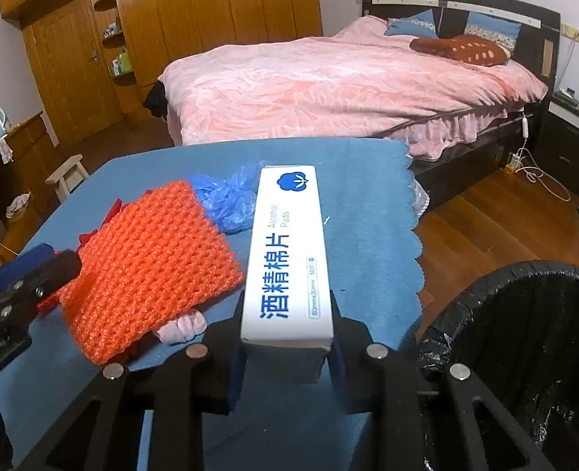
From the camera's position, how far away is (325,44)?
1381 mm

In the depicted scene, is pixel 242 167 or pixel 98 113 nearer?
pixel 242 167

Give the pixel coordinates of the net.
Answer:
[149, 265]

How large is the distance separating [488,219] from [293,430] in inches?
44.29

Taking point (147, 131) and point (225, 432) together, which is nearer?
point (225, 432)

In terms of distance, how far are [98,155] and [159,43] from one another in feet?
4.257

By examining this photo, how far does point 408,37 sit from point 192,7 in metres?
2.145

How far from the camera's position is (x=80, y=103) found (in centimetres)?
240.1

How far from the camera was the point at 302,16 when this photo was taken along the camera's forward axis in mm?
2579

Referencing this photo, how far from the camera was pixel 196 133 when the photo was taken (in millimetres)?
541

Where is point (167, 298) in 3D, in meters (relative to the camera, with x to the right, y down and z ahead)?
(-0.084, 0.044, 0.176)

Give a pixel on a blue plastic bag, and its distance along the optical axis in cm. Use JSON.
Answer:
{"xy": [227, 197], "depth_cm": 27.2}

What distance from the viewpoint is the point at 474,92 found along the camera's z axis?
29.11 inches

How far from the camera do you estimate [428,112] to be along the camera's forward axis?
69.2cm

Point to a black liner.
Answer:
(549, 365)

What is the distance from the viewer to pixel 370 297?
0.207 m

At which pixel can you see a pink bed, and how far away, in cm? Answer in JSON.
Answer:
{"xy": [354, 79], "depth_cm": 64.9}

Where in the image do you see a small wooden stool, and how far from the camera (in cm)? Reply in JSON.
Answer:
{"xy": [68, 175], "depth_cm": 137.2}

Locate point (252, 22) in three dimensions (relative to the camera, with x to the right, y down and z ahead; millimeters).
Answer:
(-406, -2365, 2414)

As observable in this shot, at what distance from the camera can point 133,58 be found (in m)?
2.086

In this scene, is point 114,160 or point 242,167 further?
point 114,160

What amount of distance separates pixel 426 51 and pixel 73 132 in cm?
376.5
